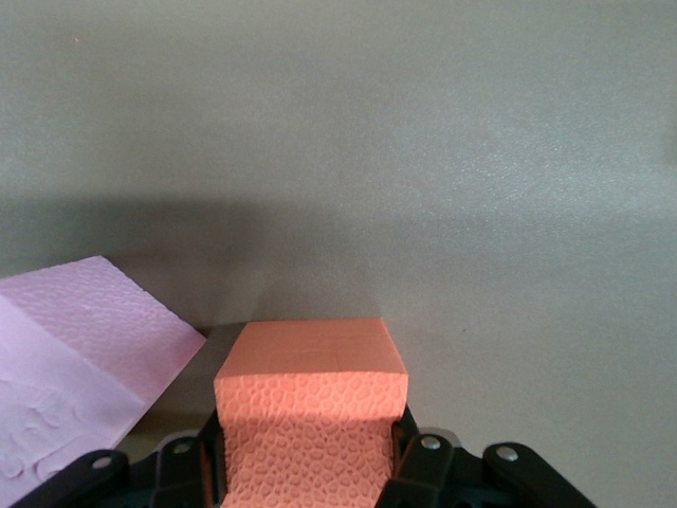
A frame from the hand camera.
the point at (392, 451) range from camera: 0.130 metres
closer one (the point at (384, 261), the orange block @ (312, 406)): the orange block @ (312, 406)
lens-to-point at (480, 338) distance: 0.185 metres
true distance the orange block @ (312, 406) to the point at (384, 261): 0.076 metres
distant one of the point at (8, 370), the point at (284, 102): the point at (284, 102)
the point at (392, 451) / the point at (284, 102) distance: 0.139 metres
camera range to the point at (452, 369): 0.187 metres
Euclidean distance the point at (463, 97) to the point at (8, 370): 0.190 metres
